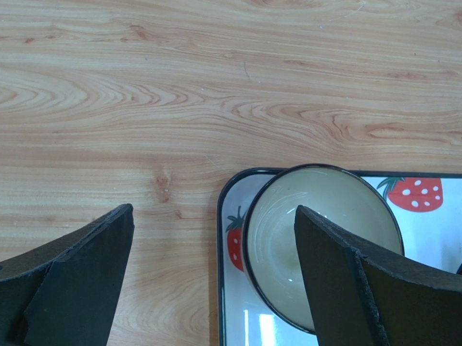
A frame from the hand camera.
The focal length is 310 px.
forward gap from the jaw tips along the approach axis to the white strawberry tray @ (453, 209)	4.3 inches
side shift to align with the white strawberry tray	right by 10.3 inches
